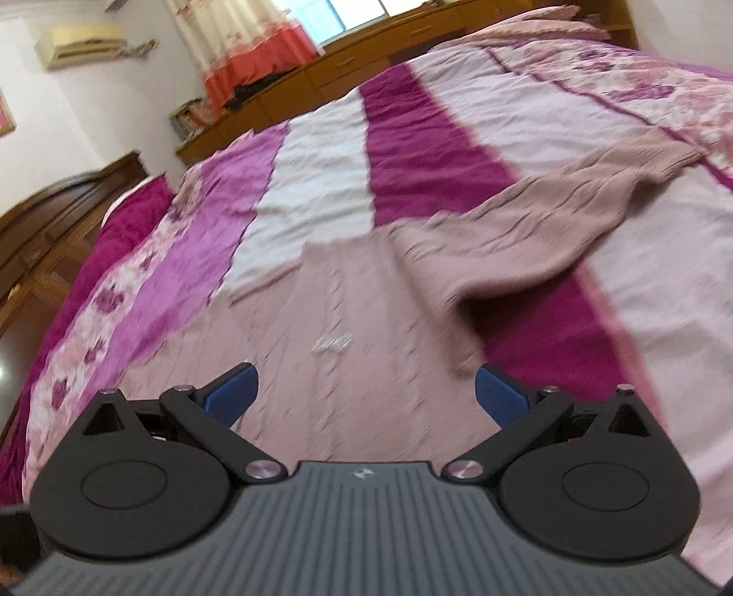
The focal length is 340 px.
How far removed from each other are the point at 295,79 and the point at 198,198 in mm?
1378

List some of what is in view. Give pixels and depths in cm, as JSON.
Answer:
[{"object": "rumpled sleeve", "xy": [541, 220], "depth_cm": 27.2}]

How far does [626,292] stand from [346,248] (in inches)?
11.78

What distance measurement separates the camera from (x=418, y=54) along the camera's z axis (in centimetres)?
188.8

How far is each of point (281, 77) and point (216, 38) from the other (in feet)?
2.194

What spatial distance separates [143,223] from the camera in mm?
1164

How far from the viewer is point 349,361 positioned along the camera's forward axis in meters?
0.269

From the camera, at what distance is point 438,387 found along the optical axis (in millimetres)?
212

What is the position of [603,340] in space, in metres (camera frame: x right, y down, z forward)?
(0.149, 0.034, 0.175)

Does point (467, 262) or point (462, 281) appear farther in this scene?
point (467, 262)

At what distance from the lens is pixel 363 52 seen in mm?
1910

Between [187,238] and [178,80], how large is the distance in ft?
7.490

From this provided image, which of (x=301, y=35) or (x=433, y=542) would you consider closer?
(x=433, y=542)

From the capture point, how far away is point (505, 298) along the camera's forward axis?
0.792 feet

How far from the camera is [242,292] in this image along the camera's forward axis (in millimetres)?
462

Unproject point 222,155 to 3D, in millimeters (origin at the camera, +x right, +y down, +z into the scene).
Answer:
(-565, -515, 1196)

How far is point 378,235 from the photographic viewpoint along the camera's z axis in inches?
14.78

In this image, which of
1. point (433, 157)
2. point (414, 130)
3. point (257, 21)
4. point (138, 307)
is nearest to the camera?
point (433, 157)
